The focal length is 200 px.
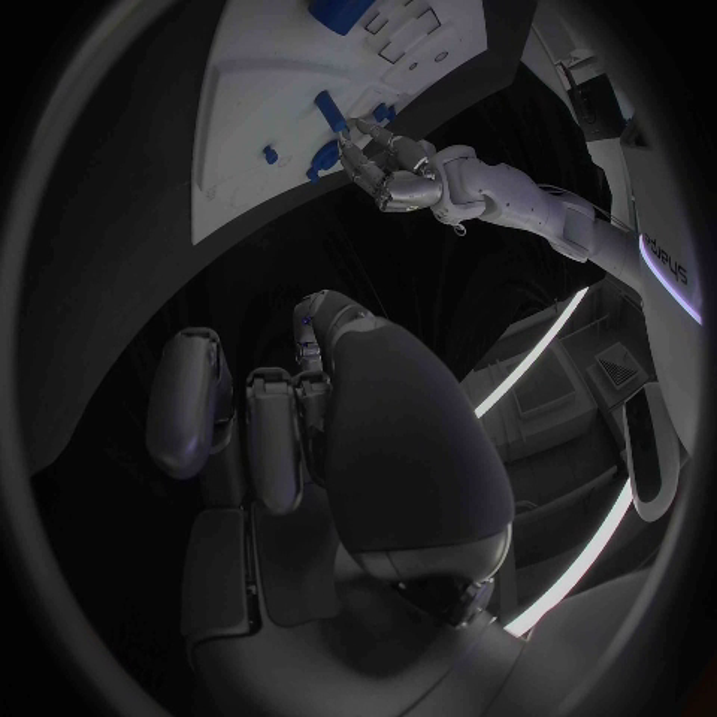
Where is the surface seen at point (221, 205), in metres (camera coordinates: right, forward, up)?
(-0.173, 0.200, 0.160)

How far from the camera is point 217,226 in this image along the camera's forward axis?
9.12 inches

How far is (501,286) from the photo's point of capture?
1.016m

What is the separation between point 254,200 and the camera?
0.262 m

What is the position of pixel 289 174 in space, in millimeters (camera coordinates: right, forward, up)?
(-107, 267, 241)

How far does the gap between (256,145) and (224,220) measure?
13.4 centimetres

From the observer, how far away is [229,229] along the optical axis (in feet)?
0.991

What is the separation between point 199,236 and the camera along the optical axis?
0.210 meters

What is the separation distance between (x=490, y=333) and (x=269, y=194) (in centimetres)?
148.8

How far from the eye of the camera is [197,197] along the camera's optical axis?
15.1 centimetres

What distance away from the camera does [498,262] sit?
918 mm

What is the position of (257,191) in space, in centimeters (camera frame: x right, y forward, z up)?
(-14.6, 24.5, 20.2)

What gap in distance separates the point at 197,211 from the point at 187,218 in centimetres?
3.1

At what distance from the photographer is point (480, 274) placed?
94.6cm

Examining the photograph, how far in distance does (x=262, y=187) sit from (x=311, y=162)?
99 millimetres

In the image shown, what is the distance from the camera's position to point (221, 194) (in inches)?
7.21
